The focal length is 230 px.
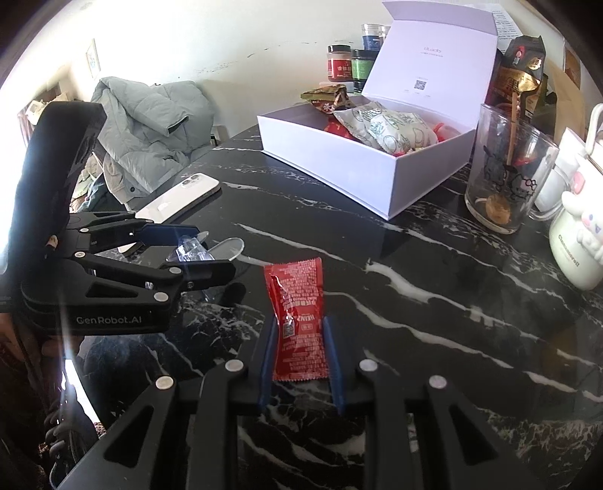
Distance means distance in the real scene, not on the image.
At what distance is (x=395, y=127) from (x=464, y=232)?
0.145m

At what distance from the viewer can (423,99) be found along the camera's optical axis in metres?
0.262

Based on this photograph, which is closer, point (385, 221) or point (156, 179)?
point (385, 221)

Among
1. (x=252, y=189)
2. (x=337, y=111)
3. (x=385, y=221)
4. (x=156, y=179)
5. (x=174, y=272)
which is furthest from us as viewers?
(x=156, y=179)

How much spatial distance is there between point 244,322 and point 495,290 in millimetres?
188

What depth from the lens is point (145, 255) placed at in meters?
0.200

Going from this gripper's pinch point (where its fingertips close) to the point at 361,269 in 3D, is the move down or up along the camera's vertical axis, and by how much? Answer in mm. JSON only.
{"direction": "up", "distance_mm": 30}

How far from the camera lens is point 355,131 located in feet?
0.901

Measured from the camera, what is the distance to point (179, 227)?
176mm

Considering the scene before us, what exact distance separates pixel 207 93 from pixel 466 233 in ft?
3.312

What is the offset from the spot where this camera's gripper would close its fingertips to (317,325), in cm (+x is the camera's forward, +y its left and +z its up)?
(-0.8, -0.9, 0.1)

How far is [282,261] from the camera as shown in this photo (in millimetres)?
173

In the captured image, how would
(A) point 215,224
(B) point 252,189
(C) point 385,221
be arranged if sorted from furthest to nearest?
(B) point 252,189 → (A) point 215,224 → (C) point 385,221

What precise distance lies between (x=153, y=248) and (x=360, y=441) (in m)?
0.238

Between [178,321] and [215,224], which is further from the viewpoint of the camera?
[215,224]

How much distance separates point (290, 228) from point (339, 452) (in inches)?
6.67

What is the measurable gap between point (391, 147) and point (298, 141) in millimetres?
108

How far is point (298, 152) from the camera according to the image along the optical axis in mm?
247

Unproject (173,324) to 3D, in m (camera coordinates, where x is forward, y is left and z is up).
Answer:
(0.146, 0.092, -0.046)

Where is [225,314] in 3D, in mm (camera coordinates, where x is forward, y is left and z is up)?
(149, 50, -37)

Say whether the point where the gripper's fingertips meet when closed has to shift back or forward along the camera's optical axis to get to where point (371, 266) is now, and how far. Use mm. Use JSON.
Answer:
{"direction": "forward", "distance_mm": 32}

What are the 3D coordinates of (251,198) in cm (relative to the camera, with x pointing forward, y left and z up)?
(23.5, 5.1, 6.5)

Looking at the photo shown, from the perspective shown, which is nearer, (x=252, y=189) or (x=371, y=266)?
(x=371, y=266)

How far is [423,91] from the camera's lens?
0.256 meters

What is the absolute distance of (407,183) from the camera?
17.5cm

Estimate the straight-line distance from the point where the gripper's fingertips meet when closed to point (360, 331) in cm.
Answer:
3.6

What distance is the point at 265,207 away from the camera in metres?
0.222
